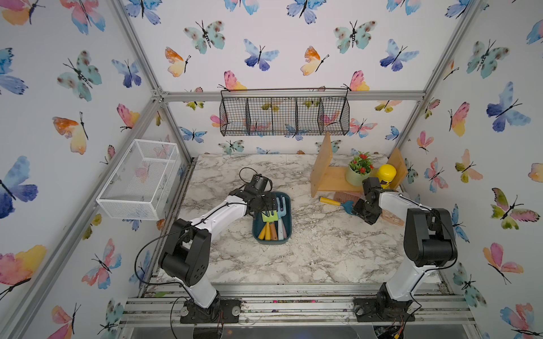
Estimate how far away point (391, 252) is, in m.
0.892
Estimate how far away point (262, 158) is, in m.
1.239
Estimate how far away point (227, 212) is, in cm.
56.6
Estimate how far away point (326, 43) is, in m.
0.824
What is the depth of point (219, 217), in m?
0.541
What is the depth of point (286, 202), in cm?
100.2
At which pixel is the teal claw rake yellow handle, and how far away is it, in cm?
(267, 226), 92.1 cm
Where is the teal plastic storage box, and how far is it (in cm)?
(258, 223), 95.8 cm
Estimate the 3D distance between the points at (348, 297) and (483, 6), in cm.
108.7
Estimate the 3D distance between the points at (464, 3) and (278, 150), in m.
0.939
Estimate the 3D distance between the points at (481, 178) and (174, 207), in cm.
127.3
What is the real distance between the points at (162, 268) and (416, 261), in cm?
58.9
